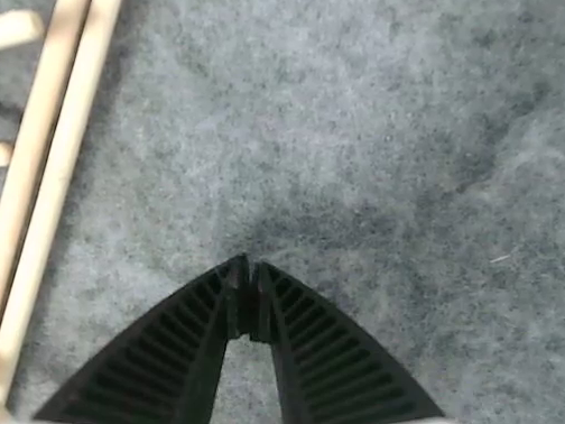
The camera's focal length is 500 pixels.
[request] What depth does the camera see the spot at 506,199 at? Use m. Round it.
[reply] 0.13 meters
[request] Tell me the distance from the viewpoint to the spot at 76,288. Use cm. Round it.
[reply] 13 centimeters
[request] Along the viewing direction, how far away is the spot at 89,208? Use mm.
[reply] 123 millimeters
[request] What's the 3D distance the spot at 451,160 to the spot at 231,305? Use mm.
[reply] 65 millimeters
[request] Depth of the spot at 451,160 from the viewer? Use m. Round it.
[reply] 0.13 meters
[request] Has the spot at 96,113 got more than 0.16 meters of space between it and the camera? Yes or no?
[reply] no
